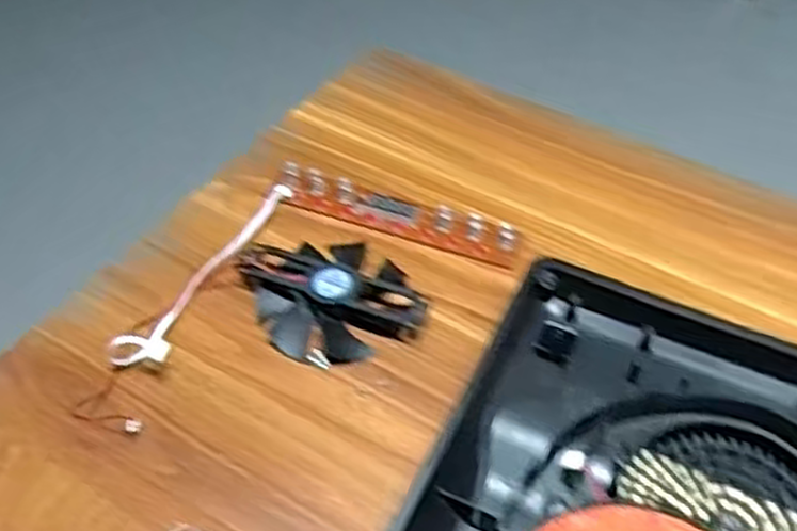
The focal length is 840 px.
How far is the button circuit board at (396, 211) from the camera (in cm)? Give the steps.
Endpoints: (279, 179), (517, 248)
Physical size ~ 19.1 cm
Size in the image = sqrt((517 - 279)**2 + (248 - 179)**2) = 248 px
Distance = focal length * physical size / size in the image = 840 * 19.1 / 248 = 64.7 cm
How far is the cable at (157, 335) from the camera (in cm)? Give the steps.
Endpoints: (112, 365), (292, 192)
Physical size ~ 17.8 cm
Size in the image = sqrt((292 - 112)**2 + (365 - 192)**2) = 250 px
Distance = focal length * physical size / size in the image = 840 * 17.8 / 250 = 59.8 cm
